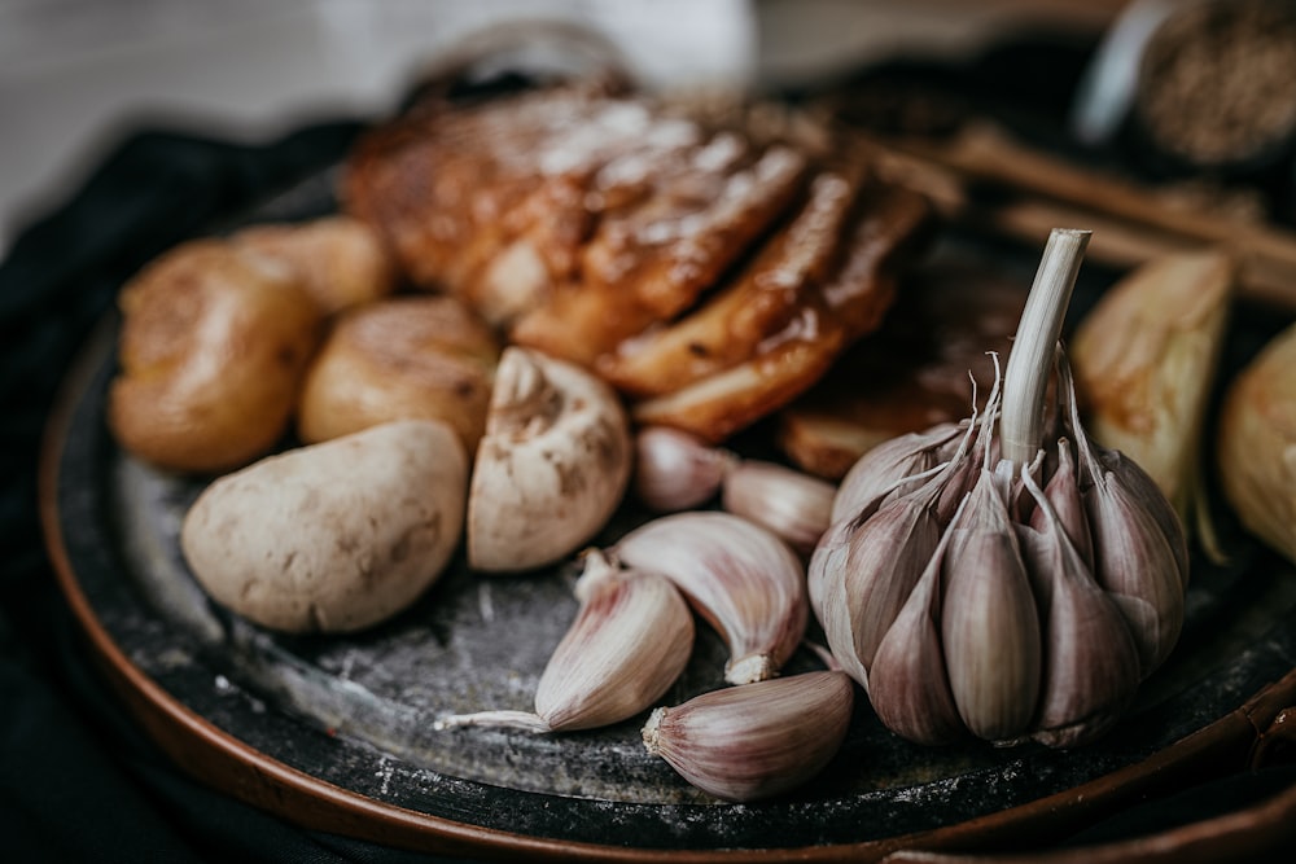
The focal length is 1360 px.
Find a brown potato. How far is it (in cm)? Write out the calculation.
Location: (331, 529)
Edge pixels: (193, 573), (465, 485)
Size in pixels = √((465 − 193)² + (573 − 485)²) = 286 px
Physical size ≈ 5.3 cm
Depth = focal length × physical size ÷ size in pixels = 1360 × 5.3 ÷ 286 = 25.2 cm
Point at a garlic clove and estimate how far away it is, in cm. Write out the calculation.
Location: (1132, 542)
Edge pixels: (1064, 363), (1168, 656)
Size in pixels = √((1168 − 1064)² + (656 − 363)²) = 311 px
Physical size ≈ 4.9 cm
Depth = focal length × physical size ÷ size in pixels = 1360 × 4.9 ÷ 311 = 21.4 cm
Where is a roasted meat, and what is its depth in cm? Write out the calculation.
Location: (643, 241)
Edge pixels: (347, 174), (887, 298)
Size in pixels = √((887 − 347)² + (298 − 174)²) = 554 px
Physical size ≈ 12.2 cm
Depth = focal length × physical size ÷ size in pixels = 1360 × 12.2 ÷ 554 = 29.9 cm
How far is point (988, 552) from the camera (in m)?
0.207
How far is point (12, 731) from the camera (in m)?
0.260
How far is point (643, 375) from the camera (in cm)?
28.7
